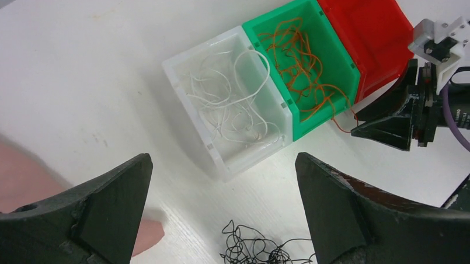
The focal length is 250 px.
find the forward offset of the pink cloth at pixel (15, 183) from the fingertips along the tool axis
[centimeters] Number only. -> 6.4
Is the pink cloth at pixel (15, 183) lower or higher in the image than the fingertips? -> lower
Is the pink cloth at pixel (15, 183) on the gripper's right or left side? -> left
